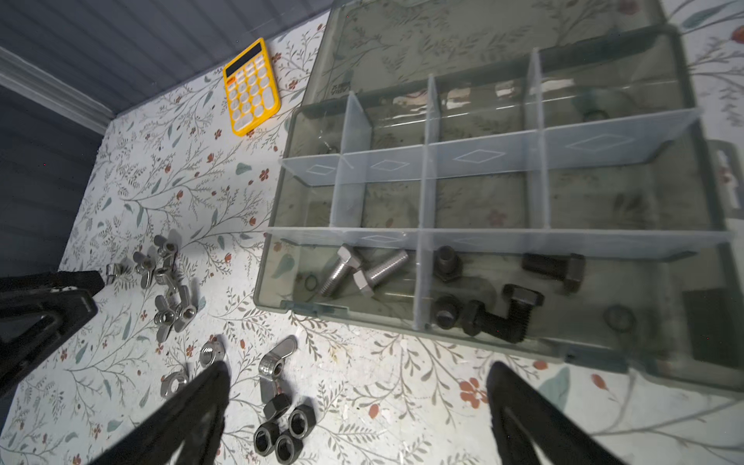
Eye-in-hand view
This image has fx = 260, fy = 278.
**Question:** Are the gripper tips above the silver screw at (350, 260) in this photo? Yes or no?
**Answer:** no

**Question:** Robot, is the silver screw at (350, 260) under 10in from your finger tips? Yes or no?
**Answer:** yes

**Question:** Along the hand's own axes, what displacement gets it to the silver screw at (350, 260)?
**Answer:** 0.2in left; 1.7in down; 5.2in forward

